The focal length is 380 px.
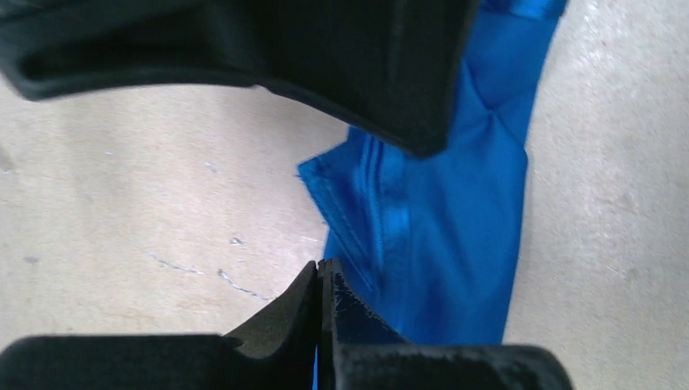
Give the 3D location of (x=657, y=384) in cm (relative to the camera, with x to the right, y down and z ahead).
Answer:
(12.7, 7.7, 15.2)

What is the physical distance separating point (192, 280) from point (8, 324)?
14.5 centimetres

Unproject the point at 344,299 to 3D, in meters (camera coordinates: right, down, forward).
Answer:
(0.000, 0.029, 0.104)

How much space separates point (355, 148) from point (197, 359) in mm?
114

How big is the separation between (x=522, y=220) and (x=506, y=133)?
0.035 metres

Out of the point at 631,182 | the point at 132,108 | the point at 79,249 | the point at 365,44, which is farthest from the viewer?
the point at 79,249

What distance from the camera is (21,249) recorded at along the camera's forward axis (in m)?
0.222

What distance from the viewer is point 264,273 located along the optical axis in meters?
0.185

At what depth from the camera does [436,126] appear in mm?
131

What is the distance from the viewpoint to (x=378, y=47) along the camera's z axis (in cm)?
10.1

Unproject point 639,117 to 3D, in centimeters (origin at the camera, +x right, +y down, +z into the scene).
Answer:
(10.6, -2.8, 13.6)

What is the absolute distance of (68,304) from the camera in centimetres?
22.1

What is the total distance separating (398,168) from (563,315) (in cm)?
9.3

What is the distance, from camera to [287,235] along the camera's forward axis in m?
0.178

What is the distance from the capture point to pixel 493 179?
0.470 ft

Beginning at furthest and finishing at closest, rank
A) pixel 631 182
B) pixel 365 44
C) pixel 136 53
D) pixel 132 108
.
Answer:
pixel 132 108
pixel 631 182
pixel 365 44
pixel 136 53

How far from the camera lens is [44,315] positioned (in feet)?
0.748

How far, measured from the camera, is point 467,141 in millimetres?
141

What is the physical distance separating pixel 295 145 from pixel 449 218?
0.072 m

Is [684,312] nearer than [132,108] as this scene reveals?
Yes

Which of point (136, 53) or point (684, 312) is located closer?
point (136, 53)

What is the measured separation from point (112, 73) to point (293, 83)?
0.122ft

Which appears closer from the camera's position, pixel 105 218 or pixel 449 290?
pixel 449 290
